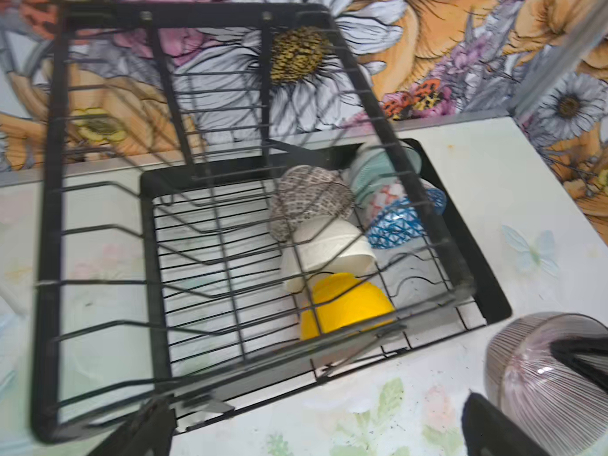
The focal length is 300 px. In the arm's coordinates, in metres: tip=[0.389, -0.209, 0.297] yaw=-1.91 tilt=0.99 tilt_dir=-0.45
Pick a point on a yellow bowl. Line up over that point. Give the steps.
Yellow bowl: at (365, 302)
Going straight down, the gripper lands at: (274, 423)
Error right in the picture ≈ 0.079 m
Error up in the picture ≈ 0.097 m
Picture right, in the arm's axes = (cos(yaw), sin(yaw)) = (cos(-1.91), sin(-1.91)) = (-0.333, -0.943)
Picture up, in the arm's axes = (-sin(yaw), cos(yaw)) = (0.943, -0.333)
Move = error right * picture right + error up * picture up = 0.079 * (-0.333, -0.943) + 0.097 * (0.943, -0.333) = (0.065, -0.107) m
Target = tip + move = (0.389, -0.209) + (0.065, -0.107) = (0.454, -0.316) m
Distance to move = sqrt(0.065^2 + (-0.107)^2) = 0.125 m
Lined up already (within 0.02 m)? 0.125 >= 0.02, so no
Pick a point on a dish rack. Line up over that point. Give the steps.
Dish rack: at (210, 343)
Going straight down, the gripper lands at: (274, 423)
Error right in the picture ≈ -0.082 m
Error up in the picture ≈ 0.079 m
Picture right, in the arm's axes = (cos(yaw), sin(yaw)) = (cos(-1.91), sin(-1.91)) = (-0.333, -0.943)
Picture up, in the arm's axes = (-sin(yaw), cos(yaw)) = (0.943, -0.333)
Move = error right * picture right + error up * picture up = -0.082 * (-0.333, -0.943) + 0.079 * (0.943, -0.333) = (0.102, 0.051) m
Target = tip + move = (0.389, -0.209) + (0.102, 0.051) = (0.491, -0.158) m
Distance to move = sqrt(0.102^2 + 0.051^2) = 0.114 m
Lined up already (within 0.02 m)? 0.114 >= 0.02, so no
